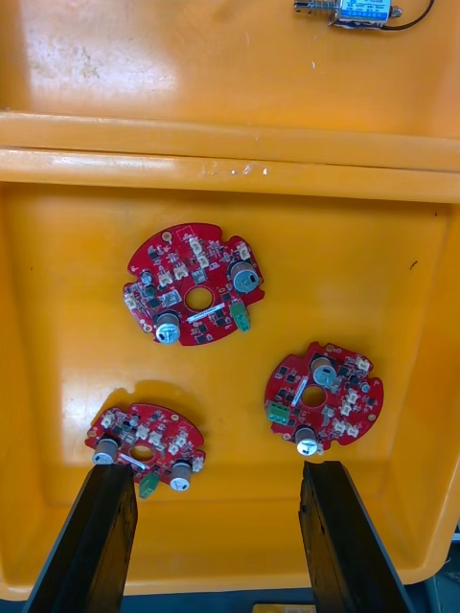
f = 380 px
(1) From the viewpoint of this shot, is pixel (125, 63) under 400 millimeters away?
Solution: Yes.
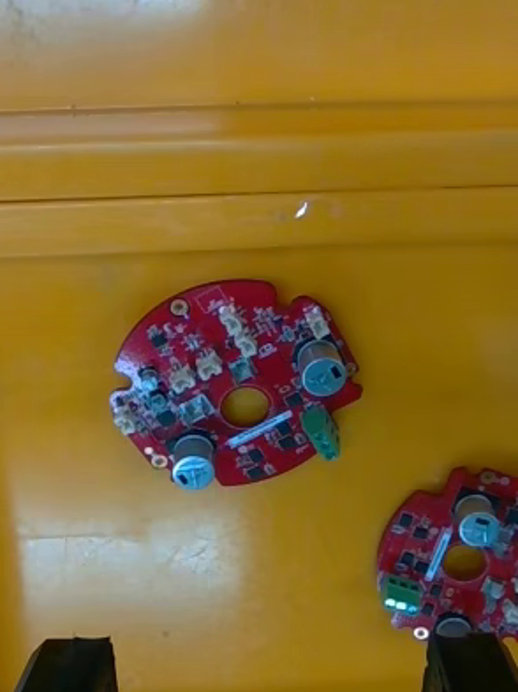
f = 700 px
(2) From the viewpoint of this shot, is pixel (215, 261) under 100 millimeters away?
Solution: No.
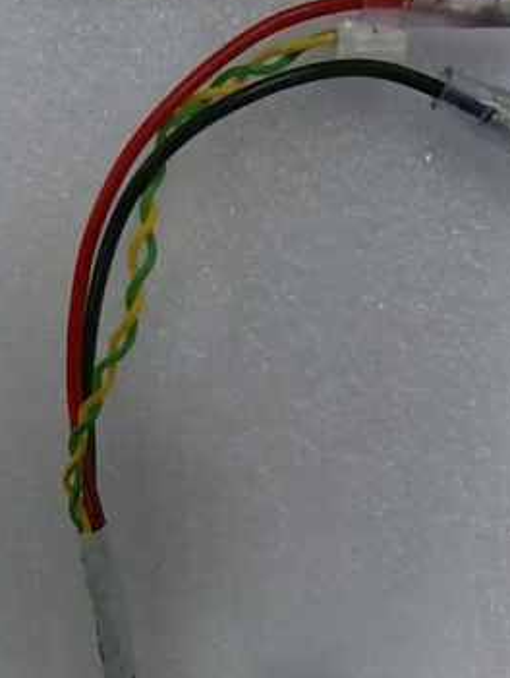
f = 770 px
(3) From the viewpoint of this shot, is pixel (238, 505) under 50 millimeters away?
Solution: No.
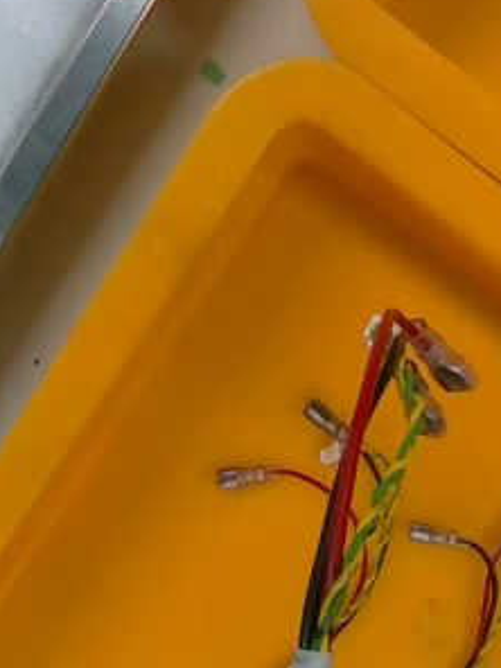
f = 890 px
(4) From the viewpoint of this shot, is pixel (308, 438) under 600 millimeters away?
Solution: Yes.
